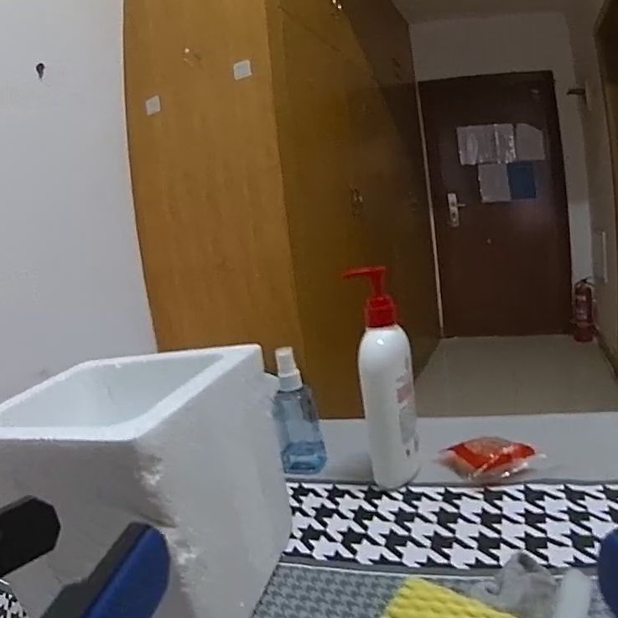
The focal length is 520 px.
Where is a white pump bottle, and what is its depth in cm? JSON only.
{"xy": [388, 414], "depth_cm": 44.9}
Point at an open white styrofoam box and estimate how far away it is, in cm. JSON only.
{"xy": [131, 481], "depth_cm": 22.6}
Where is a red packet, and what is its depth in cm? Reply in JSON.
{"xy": [491, 458], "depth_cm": 45.6}
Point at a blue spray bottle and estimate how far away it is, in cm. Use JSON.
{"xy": [298, 427], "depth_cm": 51.7}
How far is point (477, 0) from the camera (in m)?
2.908
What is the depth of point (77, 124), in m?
1.276
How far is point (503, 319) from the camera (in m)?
3.920
